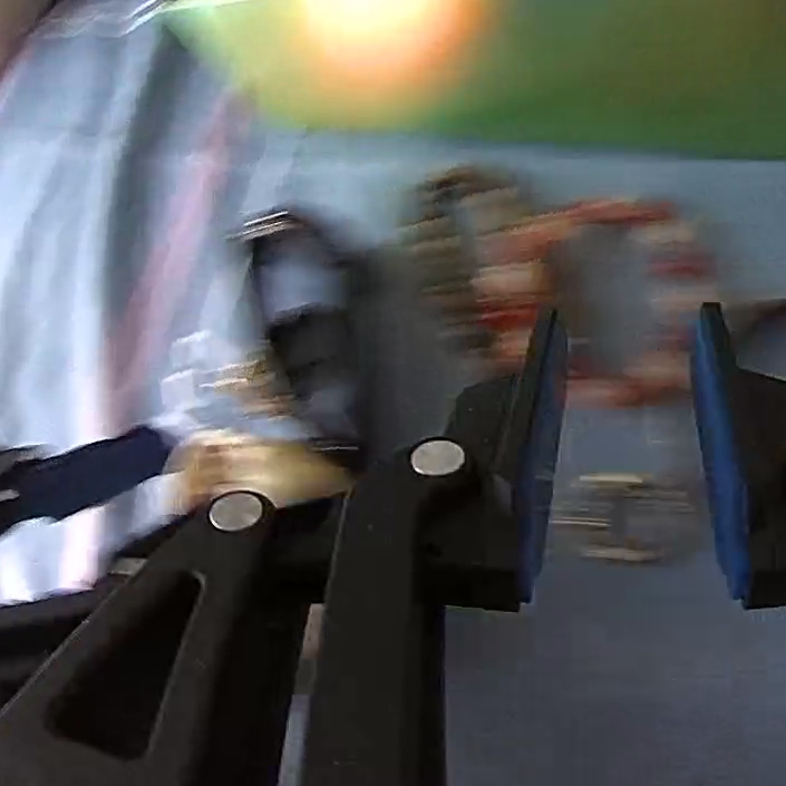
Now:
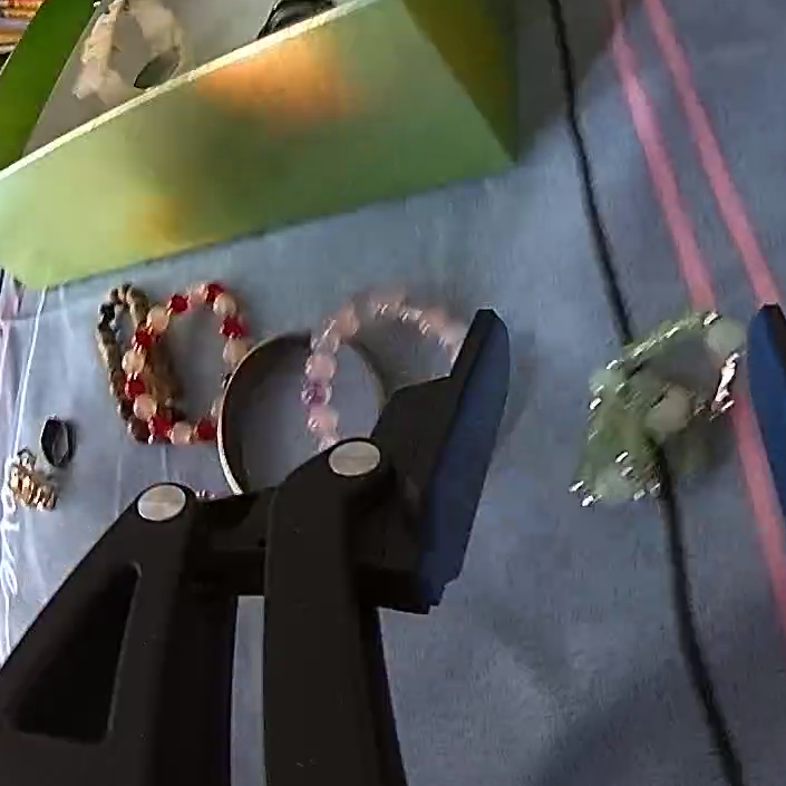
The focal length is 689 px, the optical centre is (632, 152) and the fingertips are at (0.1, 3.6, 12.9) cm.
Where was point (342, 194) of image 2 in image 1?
out of view
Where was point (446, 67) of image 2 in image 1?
out of view
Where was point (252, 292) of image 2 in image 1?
[700, 227]
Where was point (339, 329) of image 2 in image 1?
out of view
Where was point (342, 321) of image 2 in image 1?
out of view
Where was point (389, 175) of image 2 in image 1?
out of view
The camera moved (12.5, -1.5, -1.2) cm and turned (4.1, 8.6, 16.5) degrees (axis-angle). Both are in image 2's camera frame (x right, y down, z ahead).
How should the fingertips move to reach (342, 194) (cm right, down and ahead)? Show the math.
In image 1: out of view, so can't triangulate
Estimated depth ≈ 20.3 cm
Right of the camera ≈ -9.1 cm
Down from the camera ≈ 1.3 cm
From the fingertips = (right, down, depth) - fingertips = (-9.1, 1.3, 20.3) - (0.1, 3.6, 12.9) = (-9.2, -2.3, 7.4) cm
Between the fingers? no
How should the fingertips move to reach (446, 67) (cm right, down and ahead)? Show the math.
In image 1: out of view, so can't triangulate
Estimated depth ≈ 16.7 cm
Right of the camera ≈ -4.7 cm
Down from the camera ≈ -2.1 cm
From the fingertips = (right, down, depth) - fingertips = (-4.7, -2.1, 16.7) - (0.1, 3.6, 12.9) = (-4.8, -5.7, 3.8) cm
Between the fingers? no
